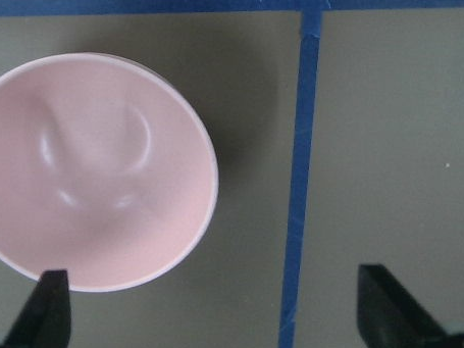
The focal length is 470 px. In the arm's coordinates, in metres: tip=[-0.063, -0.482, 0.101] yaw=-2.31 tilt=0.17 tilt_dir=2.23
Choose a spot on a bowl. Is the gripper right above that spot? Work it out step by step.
Bowl: at (86, 172)
Where the gripper would land: (206, 201)
Gap right in the picture ≈ -0.065 m
Gap up in the picture ≈ -0.005 m (measured in the arm's xy plane; from this camera angle, the point appears above the landing spot)
Picture right, in the arm's axes = (cos(yaw), sin(yaw)) = (cos(-2.31), sin(-2.31)) = (-0.674, -0.739)
Picture up, in the arm's axes = (-sin(yaw), cos(yaw)) = (0.739, -0.674)
Move = gap right × picture right + gap up × picture up = -0.065 × (-0.674, -0.739) + (-0.005) × (0.739, -0.674) = (0.040, 0.051) m
Target = tip + move = (-0.063, -0.482) + (0.040, 0.051) = (-0.023, -0.431) m
Length of the move = √(0.040² + 0.051²) = 0.065 m
Lined up (within 0.02 m)? 0.065 ≥ 0.02, so no
